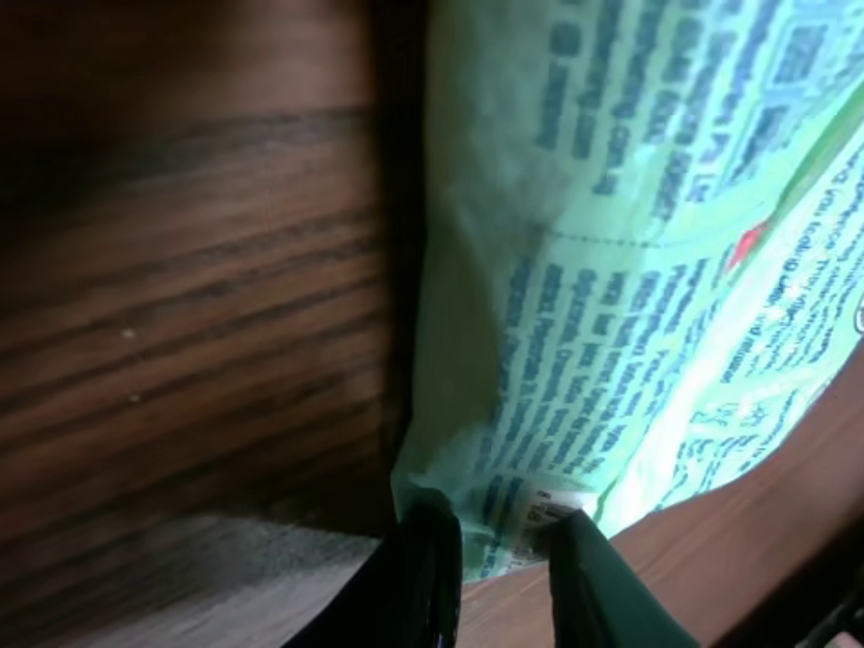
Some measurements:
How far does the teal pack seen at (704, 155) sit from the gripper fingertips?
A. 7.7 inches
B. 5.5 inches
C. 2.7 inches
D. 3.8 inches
C.
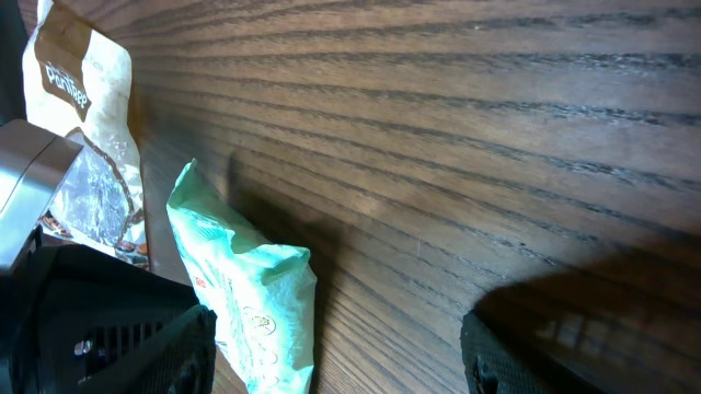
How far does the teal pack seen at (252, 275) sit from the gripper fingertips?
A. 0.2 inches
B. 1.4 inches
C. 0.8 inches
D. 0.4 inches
B.
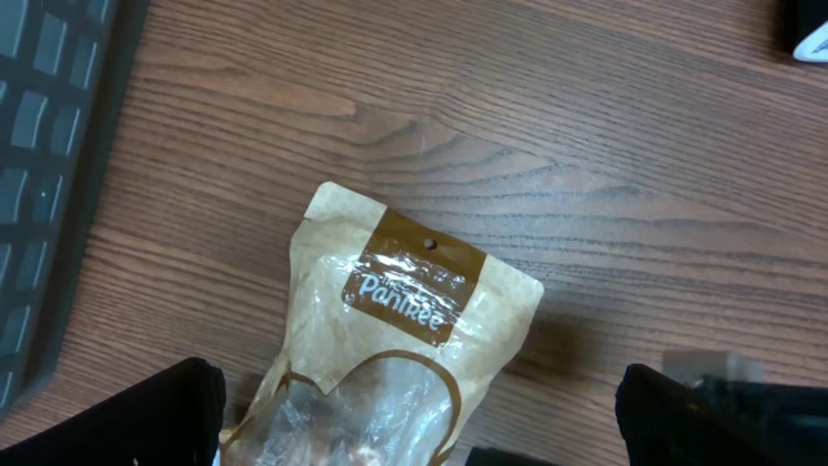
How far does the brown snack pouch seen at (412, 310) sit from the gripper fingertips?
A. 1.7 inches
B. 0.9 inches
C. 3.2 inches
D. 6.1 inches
D.
